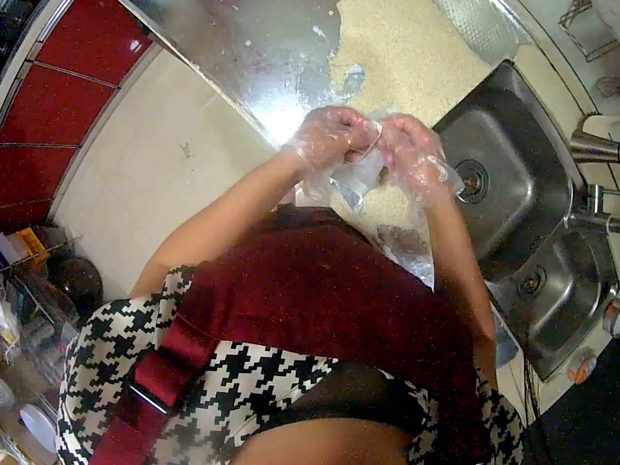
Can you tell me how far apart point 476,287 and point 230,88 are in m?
0.51

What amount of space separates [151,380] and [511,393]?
31.57 inches

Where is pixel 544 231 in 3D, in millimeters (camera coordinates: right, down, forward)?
(662, -3, 663)

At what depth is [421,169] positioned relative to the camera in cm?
31.0

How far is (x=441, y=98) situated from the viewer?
46.5 centimetres

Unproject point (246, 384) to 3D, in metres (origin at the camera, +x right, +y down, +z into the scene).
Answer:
(-0.039, 0.095, 0.168)

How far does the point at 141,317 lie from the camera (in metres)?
0.20

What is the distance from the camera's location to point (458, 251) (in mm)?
322

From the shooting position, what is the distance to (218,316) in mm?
193

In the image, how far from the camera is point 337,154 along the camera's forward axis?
32.8 cm

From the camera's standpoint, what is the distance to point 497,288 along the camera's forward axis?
55.8cm

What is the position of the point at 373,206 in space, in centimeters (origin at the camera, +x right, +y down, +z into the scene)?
(10.9, -4.5, 50.8)

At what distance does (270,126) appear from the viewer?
50.1 centimetres

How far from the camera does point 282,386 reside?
0.567ft
